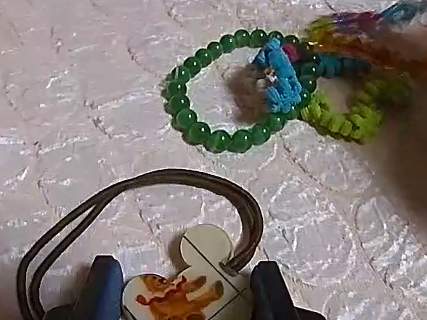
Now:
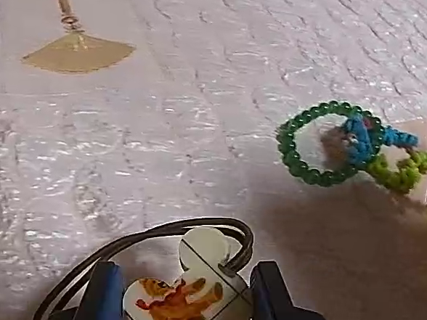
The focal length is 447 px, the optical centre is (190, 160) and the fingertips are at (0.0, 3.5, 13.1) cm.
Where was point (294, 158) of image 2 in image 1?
[189, 119]
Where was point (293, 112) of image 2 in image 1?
[183, 55]
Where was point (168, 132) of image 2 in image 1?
[9, 117]
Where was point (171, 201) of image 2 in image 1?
[12, 218]
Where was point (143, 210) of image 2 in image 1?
out of view
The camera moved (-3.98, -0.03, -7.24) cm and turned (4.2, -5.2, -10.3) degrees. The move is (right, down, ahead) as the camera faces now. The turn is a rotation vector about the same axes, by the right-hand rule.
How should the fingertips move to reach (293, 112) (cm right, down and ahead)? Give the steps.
Same point in image 1: (183, 55)
Lens distortion: small
Without the rotation = (183, 55) rotated by (-4.2, 5.2, 10.3) degrees = (239, 93)
Shift in x = 239 − 293 = -54 px
Pixels from centre = 239 − 190 = 49 px
Depth = (focal length × move right − pixels from centre × move ahead) / shift = (447 × (-3.98) − 49 × (-7.24)) / (-54) = (-1779.06 − (-354.76)) / (-54) = -1424.3 / (-54) = 26.4 cm
Right of the camera ≈ 6.2 cm
Down from the camera ≈ -2.9 cm
From the fingertips = (right, down, depth) − fingertips = (6.2, -2.9, 26.4) − (0.0, 3.5, 13.1) = (6.2, -6.4, 13.3) cm
If I closed now, would that point be between the fingertips? no
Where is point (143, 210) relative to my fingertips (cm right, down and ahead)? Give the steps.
Same point in image 1: out of view, so can't triangulate
Depth by eye ≈ 20.6 cm
Right of the camera = (x − centre x) × depth / focal length = (143 − 190) × 20.6 / 447 = -2.2 cm
Down from the camera = (y − centre y) × depth / focal length = (210 − 160) × 20.6 / 447 = 2.3 cm
From the fingertips = (right, down, depth) − fingertips = (-2.2, 2.3, 20.6) − (0.0, 3.5, 13.1) = (-2.2, -1.2, 7.5) cm
If I closed now, would that point be between the fingertips? no
